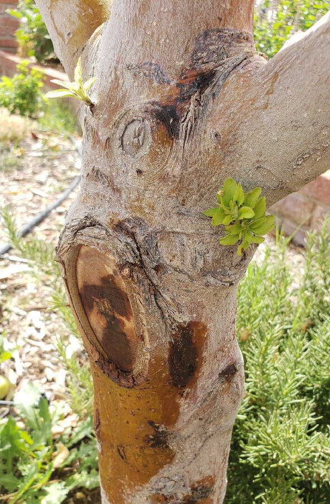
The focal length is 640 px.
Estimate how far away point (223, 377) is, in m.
0.554
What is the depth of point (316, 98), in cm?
42.1
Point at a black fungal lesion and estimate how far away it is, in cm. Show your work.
Pixel: (182, 356)
Edges: (181, 387), (183, 324)
Span in the image = sqrt((183 - 181)^2 + (387 - 324)^2) = 63 px
Physical span ≈ 5.2 cm
Distance from the camera = focal length * physical span / span in the image = 640 * 5.2 / 63 = 52.8 cm
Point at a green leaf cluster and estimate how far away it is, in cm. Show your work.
Pixel: (240, 215)
Edges: (223, 183), (256, 242)
Span in the image = sqrt((256 - 223)^2 + (242 - 183)^2) = 68 px
Physical span ≈ 4.8 cm
Distance from the camera = focal length * physical span / span in the image = 640 * 4.8 / 68 = 45.2 cm
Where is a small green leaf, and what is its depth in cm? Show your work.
Pixel: (58, 93)
Edges: (44, 95), (73, 93)
Span in the image = sqrt((73 - 44)^2 + (95 - 93)^2) = 29 px
Physical span ≈ 2.0 cm
Distance from the camera = focal length * physical span / span in the image = 640 * 2.0 / 29 = 44.1 cm
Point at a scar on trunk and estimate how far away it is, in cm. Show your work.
Pixel: (107, 307)
Edges: (84, 246), (129, 372)
Span in the image = sqrt((129 - 84)^2 + (372 - 246)^2) = 134 px
Physical span ≈ 11.0 cm
Distance from the camera = focal length * physical span / span in the image = 640 * 11.0 / 134 = 52.5 cm
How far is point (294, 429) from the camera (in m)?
0.684
